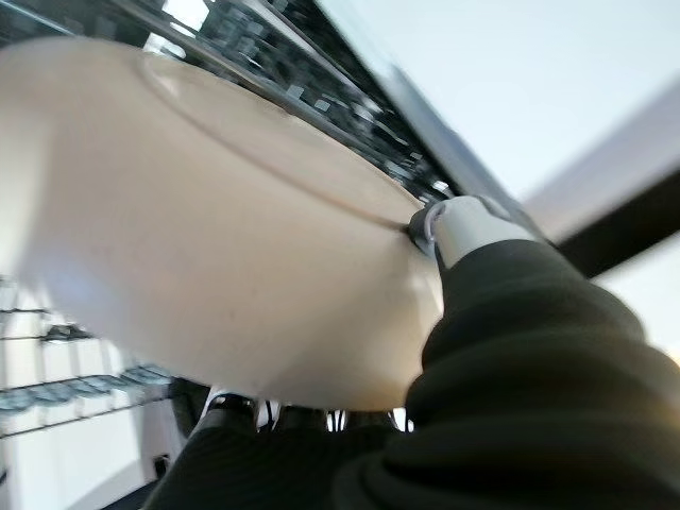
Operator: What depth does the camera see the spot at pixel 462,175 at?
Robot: 238 millimeters
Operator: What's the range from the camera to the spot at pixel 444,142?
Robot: 246 millimeters
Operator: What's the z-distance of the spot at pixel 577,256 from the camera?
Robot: 199 millimeters
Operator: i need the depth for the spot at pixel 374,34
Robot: 276 millimeters
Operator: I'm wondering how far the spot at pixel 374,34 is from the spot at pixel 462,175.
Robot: 147 millimeters
